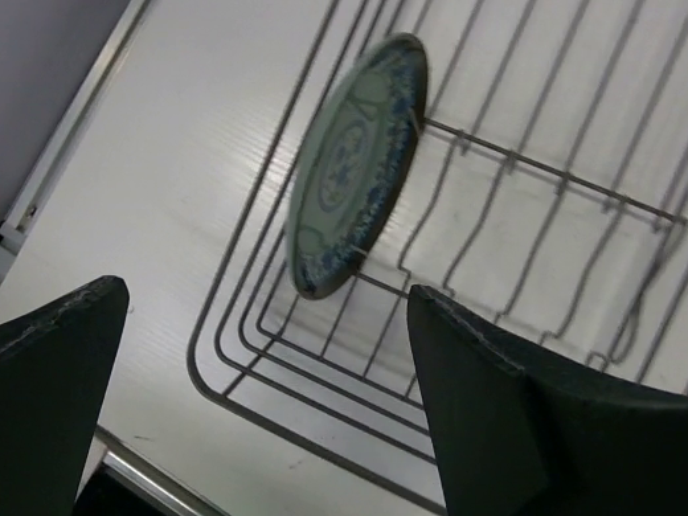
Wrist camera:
jaw tip to the dish rack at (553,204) distance (m) = 0.270
fingertips → the small blue-patterned plate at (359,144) (m) = 0.164
